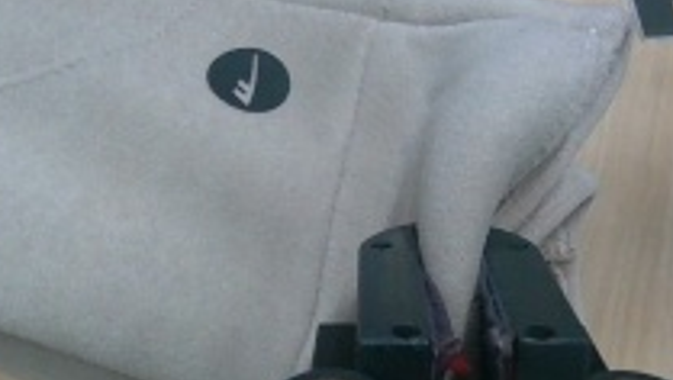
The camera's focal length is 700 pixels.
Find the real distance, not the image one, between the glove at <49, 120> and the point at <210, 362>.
5.5cm
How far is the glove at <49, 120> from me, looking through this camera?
13.2cm
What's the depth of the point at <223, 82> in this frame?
14.1cm
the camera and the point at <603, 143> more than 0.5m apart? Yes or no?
No
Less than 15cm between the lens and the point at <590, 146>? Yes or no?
No
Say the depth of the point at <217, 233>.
12.4cm
